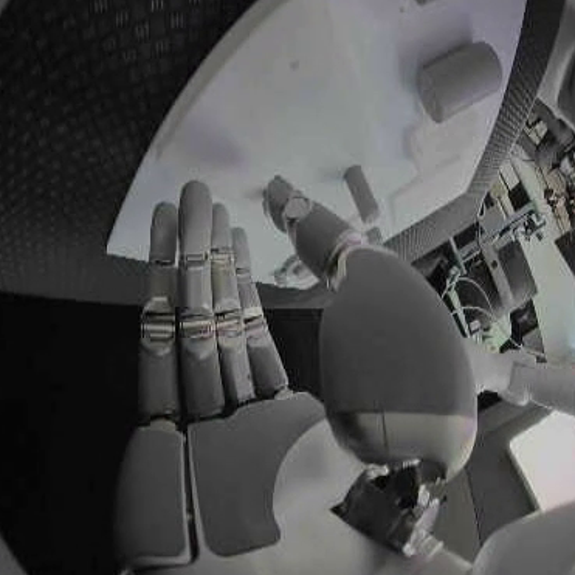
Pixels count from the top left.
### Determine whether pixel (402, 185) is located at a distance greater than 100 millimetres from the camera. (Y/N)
Y

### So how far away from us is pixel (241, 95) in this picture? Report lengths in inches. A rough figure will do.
Depth: 3 inches.

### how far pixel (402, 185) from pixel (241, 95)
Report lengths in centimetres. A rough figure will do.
~21 centimetres

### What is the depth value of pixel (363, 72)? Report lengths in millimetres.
Roughly 95 millimetres from the viewpoint.

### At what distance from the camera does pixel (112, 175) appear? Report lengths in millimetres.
Pixel (112, 175) sits about 104 millimetres away.

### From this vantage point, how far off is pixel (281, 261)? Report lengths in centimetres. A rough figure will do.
Depth: 29 centimetres.

